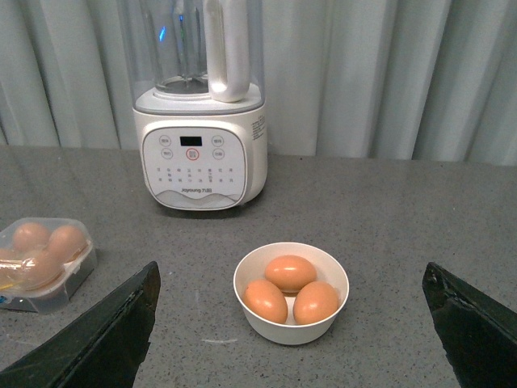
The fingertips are 0.217 meters off the tabletop.
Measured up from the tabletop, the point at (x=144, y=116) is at 0.164 meters.
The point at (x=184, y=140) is 0.137 meters above the tabletop.
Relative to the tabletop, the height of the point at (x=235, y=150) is 0.121 meters.
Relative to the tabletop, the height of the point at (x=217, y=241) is 0.000 meters.
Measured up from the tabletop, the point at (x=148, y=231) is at 0.000 meters.
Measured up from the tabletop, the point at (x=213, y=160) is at 0.107 meters.
